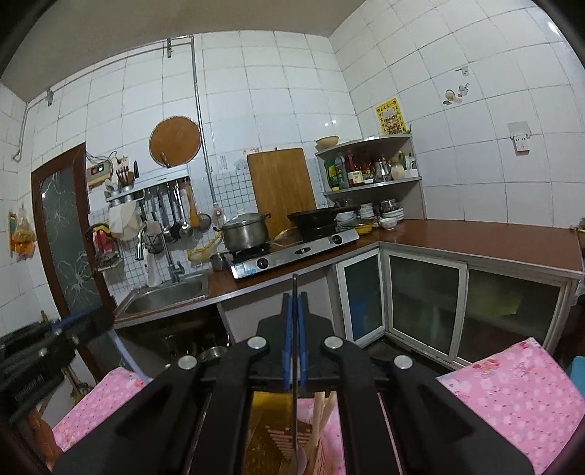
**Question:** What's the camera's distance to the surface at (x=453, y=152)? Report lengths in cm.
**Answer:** 109.5 cm

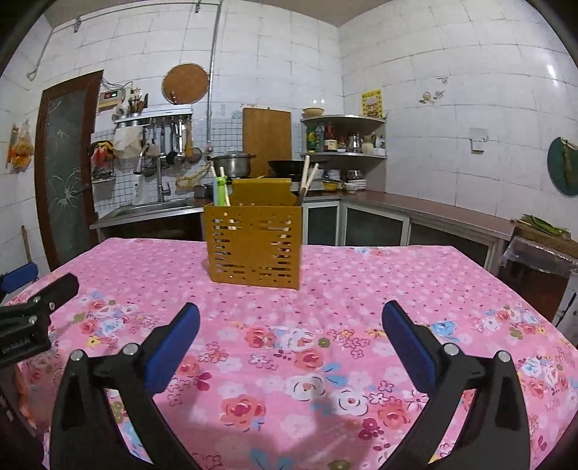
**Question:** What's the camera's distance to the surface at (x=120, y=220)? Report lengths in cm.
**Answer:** 85.7 cm

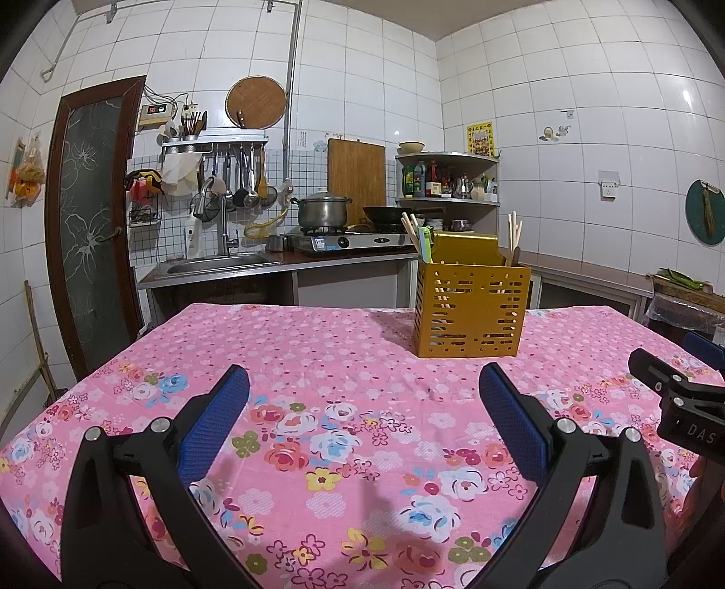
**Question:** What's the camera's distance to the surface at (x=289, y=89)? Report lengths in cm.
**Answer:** 135.8 cm

